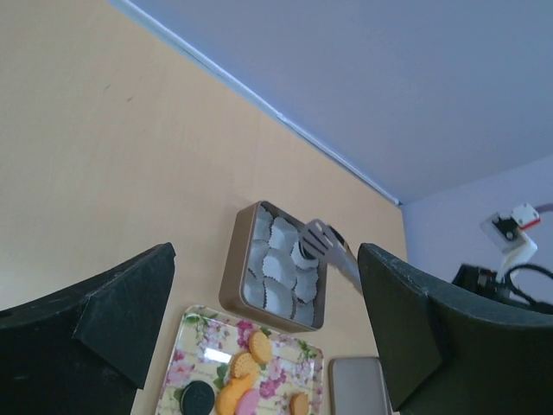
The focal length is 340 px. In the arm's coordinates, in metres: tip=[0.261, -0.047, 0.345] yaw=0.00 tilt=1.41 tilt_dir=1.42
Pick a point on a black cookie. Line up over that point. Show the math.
Black cookie: pixel (199, 395)
Going straight down, the gripper lands at: (68, 327)
Offset right in the image: about 0.168 m
Offset up in the image: about -0.070 m
Image right, in the arm's axes = (cos(yaw), sin(yaw)) = (cos(0.00), sin(0.00)) = (1.000, 0.000)
Image up, in the arm's axes = (-sin(yaw), cos(yaw)) = (0.000, 1.000)
Move = offset right * image right + offset up * image up = 0.168 * (1.000, 0.000) + (-0.070) * (0.000, 1.000) = (0.168, -0.070) m
New position = tip + move = (0.261, -0.047) + (0.168, -0.070) = (0.429, -0.117) m
Length of the move = sqrt(0.168^2 + (-0.070)^2) = 0.182 m
Lined up before the move (within 0.02 m)? 0.182 >= 0.02, so no
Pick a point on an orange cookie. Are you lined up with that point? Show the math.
Orange cookie: pixel (257, 341)
Going straight down, the gripper lands at: (68, 327)
Offset right in the image: about 0.262 m
Offset up in the image: about 0.001 m
Image right, in the arm's axes = (cos(yaw), sin(yaw)) = (cos(0.00), sin(0.00)) = (1.000, 0.000)
Image up, in the arm's axes = (-sin(yaw), cos(yaw)) = (0.000, 1.000)
Move = offset right * image right + offset up * image up = 0.262 * (1.000, 0.000) + 0.001 * (0.000, 1.000) = (0.262, 0.001) m
New position = tip + move = (0.261, -0.047) + (0.262, 0.001) = (0.523, -0.046) m
Length of the move = sqrt(0.262^2 + 0.001^2) = 0.262 m
Lined up (within 0.02 m)? 0.262 >= 0.02, so no
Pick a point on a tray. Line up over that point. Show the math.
Tray: pixel (210, 336)
Going straight down, the gripper lands at: (68, 327)
Offset right in the image: about 0.184 m
Offset up in the image: about 0.004 m
Image right, in the arm's axes = (cos(yaw), sin(yaw)) = (cos(0.00), sin(0.00)) = (1.000, 0.000)
Image up, in the arm's axes = (-sin(yaw), cos(yaw)) = (0.000, 1.000)
Move = offset right * image right + offset up * image up = 0.184 * (1.000, 0.000) + 0.004 * (0.000, 1.000) = (0.184, 0.004) m
New position = tip + move = (0.261, -0.047) + (0.184, 0.004) = (0.445, -0.043) m
Length of the move = sqrt(0.184^2 + 0.004^2) = 0.184 m
Lined up before the move (within 0.02 m)? 0.184 >= 0.02, so no
